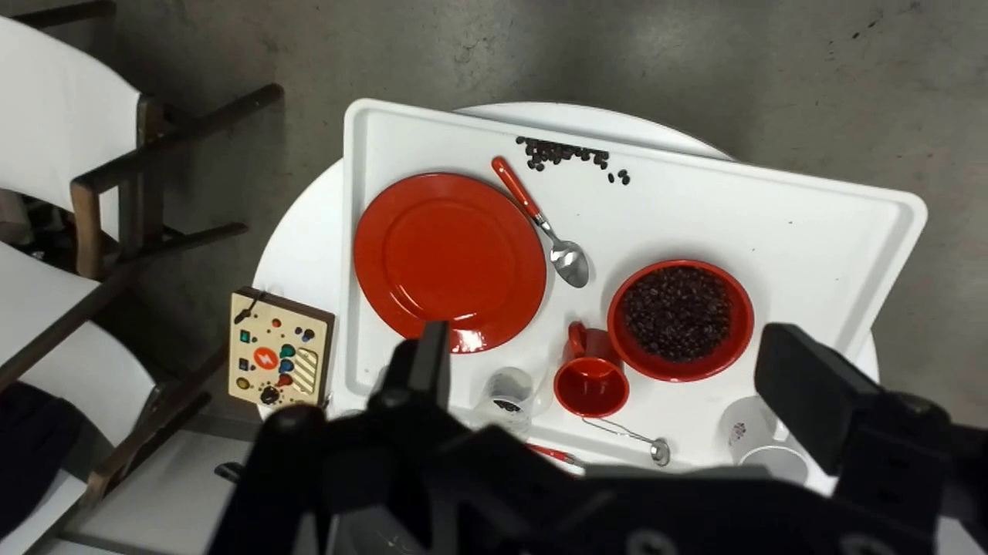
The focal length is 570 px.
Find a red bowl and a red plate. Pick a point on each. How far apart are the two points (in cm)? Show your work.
Red bowl: at (671, 370), depth ≈ 70.0 cm
Red plate: at (448, 254), depth ≈ 73.3 cm
Offset in the image plane ≈ 31.4 cm
Depth offset = 73.3 − 70.0 = 3.3 cm
Straight-line distance = √(offset in the image plane² + depth offset²) = √(31.4² + 3.3²) = 31.6 cm
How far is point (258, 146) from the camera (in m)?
1.627
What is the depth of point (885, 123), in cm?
121.9
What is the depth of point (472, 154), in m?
0.680
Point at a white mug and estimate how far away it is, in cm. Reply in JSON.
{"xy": [760, 442], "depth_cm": 67.0}
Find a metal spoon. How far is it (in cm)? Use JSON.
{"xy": [571, 264], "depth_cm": 70.6}
